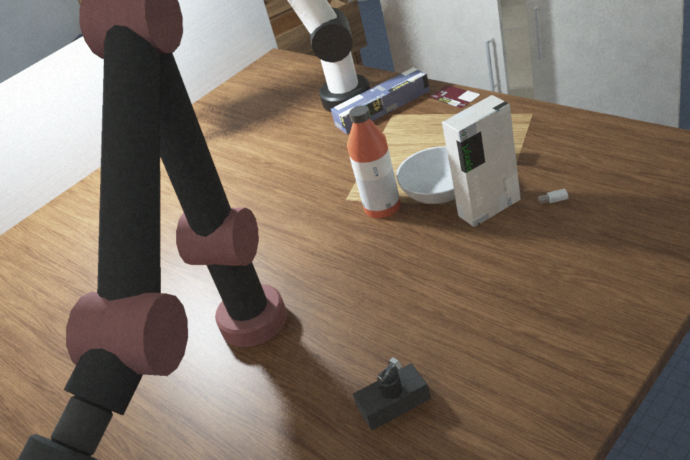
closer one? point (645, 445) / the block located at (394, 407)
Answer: The block located at (394, 407) is nearer the lens.
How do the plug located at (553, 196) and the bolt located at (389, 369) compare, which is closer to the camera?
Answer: The bolt is nearer the lens.
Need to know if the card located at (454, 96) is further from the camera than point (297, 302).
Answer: Yes.
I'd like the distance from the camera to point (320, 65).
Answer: Maybe 176 centimetres.
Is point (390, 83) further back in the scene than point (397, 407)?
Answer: Yes.
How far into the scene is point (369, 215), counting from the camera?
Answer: About 128 centimetres from the camera.
